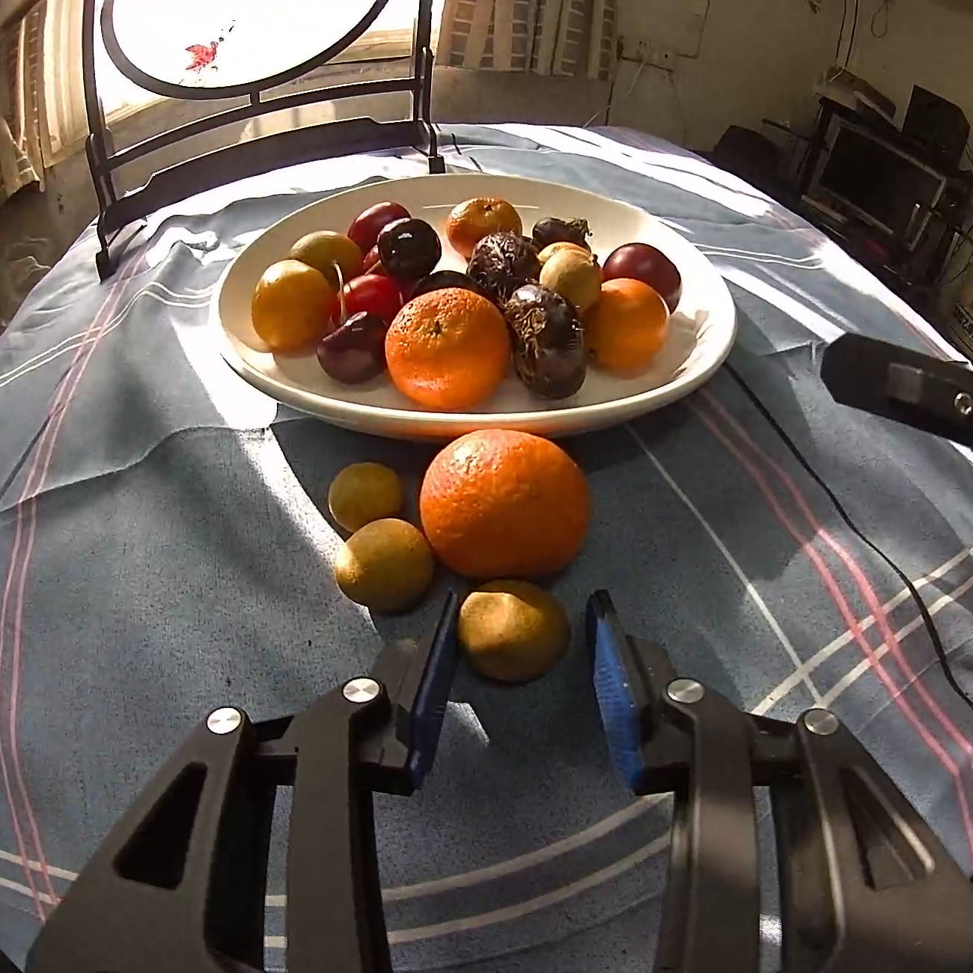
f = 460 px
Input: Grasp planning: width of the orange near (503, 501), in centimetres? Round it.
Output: 4 cm
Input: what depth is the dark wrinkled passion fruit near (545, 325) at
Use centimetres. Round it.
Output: 14 cm
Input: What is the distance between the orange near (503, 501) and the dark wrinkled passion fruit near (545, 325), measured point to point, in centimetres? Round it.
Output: 7 cm
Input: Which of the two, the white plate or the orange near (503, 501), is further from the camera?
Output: the white plate
